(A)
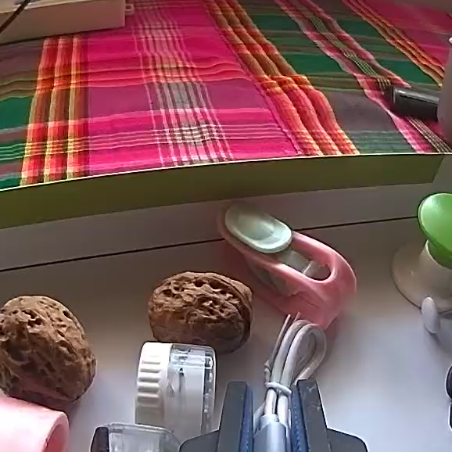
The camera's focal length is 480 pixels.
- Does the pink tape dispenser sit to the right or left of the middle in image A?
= right
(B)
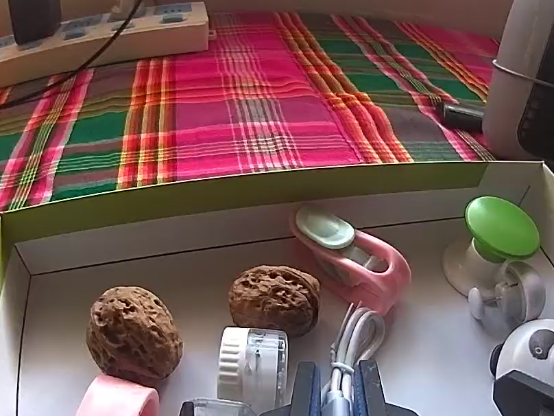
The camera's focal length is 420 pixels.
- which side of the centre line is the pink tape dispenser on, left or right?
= right
